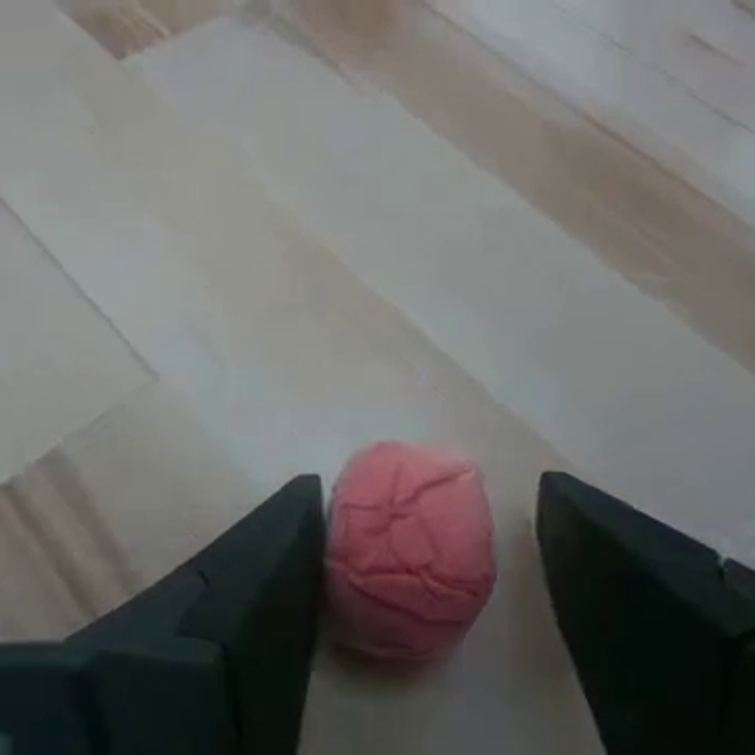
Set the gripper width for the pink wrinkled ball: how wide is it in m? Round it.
0.02 metres

